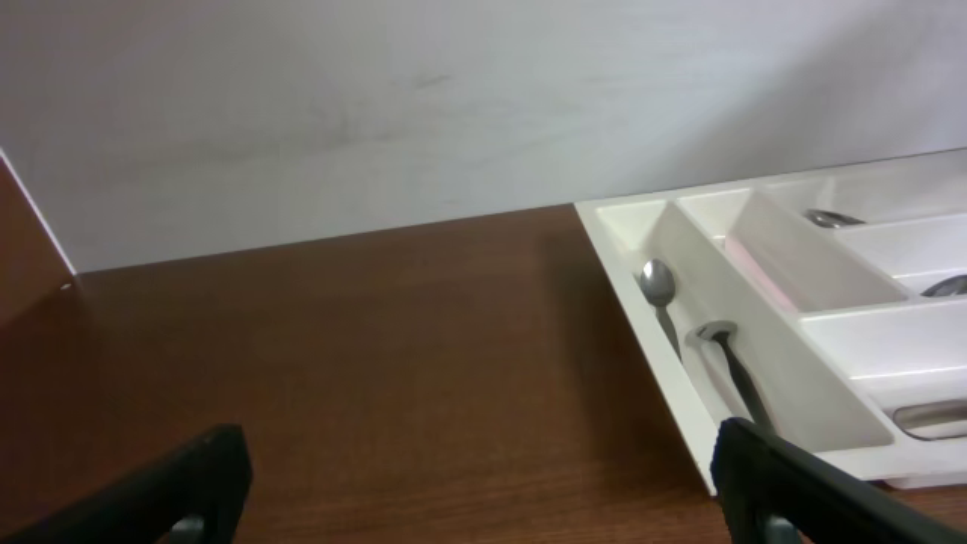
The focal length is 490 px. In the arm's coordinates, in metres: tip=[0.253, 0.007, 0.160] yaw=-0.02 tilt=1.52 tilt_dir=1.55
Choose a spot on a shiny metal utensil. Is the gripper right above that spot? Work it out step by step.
Shiny metal utensil: at (656, 281)
Spot straight below the gripper: below the image
Error right in the image: about 0.131 m
Error up in the image: about 0.304 m
Image right, in the arm's axes = (cos(yaw), sin(yaw)) = (cos(-0.02), sin(-0.02)) = (1.000, -0.020)
Image up, in the arm's axes = (-sin(yaw), cos(yaw)) = (0.020, 1.000)
Move = error right * image right + error up * image up = 0.131 * (1.000, -0.020) + 0.304 * (0.020, 1.000) = (0.137, 0.301) m
New position = tip + move = (0.253, 0.007) + (0.137, 0.301) = (0.390, 0.308) m
Length of the move = sqrt(0.137^2 + 0.301^2) = 0.331 m
Lined up (within 0.02 m)? 0.331 >= 0.02, so no
